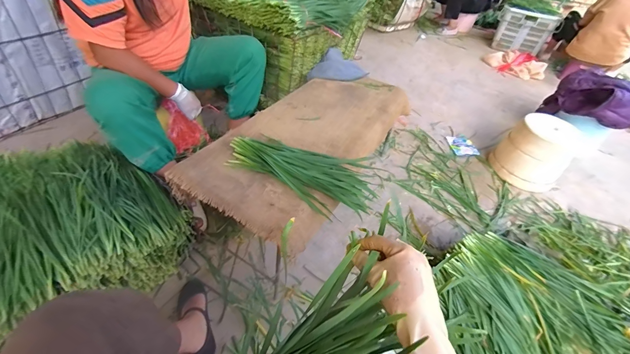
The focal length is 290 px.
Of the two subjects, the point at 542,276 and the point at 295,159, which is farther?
the point at 542,276

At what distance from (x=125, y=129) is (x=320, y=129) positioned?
561 millimetres

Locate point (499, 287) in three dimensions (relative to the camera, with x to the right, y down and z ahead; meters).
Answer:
(0.544, 0.325, 0.855)

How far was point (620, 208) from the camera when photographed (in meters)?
1.291

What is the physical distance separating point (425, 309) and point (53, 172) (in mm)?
957

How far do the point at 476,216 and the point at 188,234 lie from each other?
1077 mm

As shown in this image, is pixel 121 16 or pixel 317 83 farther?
pixel 317 83

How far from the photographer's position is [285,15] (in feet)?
3.323

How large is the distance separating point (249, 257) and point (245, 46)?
0.729m

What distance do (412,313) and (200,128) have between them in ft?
3.784

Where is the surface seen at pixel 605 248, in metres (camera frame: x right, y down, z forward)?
(1.095, 0.272, 1.097)

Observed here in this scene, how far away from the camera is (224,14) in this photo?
3.846 ft

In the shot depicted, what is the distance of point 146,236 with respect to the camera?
0.755 meters

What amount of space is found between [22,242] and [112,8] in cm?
63.6

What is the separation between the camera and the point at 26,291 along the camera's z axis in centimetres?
63.8

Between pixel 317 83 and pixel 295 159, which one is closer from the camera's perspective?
pixel 295 159

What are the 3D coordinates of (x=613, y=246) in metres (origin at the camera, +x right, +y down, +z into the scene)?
(1.151, 0.268, 1.122)

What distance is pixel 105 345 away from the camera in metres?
0.402

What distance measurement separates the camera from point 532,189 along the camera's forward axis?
4.372ft

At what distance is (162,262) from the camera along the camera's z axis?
0.819 metres

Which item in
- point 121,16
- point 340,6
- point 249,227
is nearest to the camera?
point 249,227

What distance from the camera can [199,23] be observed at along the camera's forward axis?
1.368m

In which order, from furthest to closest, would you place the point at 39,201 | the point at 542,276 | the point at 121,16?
the point at 542,276 → the point at 121,16 → the point at 39,201
